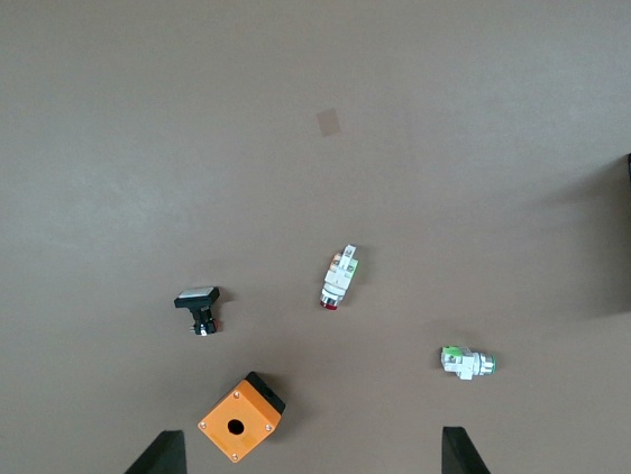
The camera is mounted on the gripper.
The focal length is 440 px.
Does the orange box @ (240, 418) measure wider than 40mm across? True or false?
true

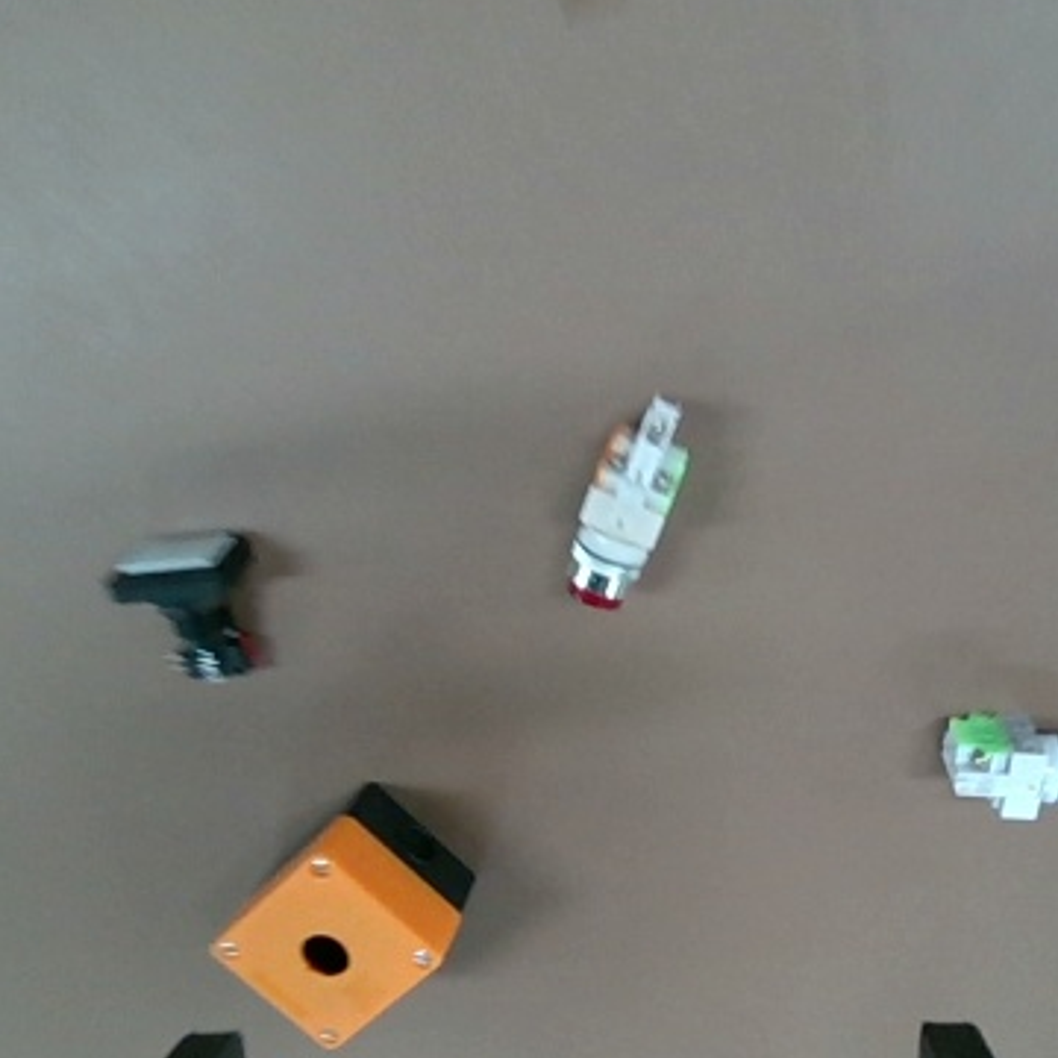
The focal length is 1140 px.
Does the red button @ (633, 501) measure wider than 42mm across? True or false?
false

